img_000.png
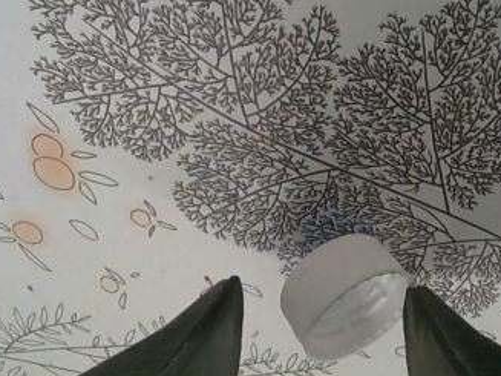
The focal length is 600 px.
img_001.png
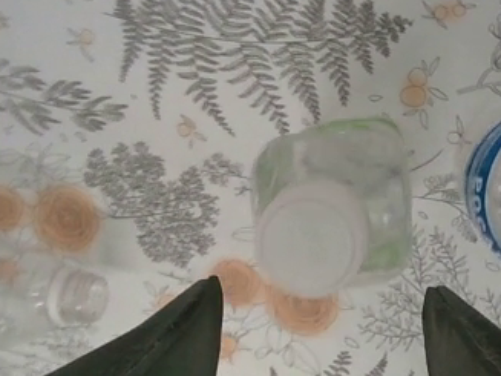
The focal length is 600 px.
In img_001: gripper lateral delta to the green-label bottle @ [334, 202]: 0.003 m to the right
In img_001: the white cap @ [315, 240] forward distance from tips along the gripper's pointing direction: 0.023 m
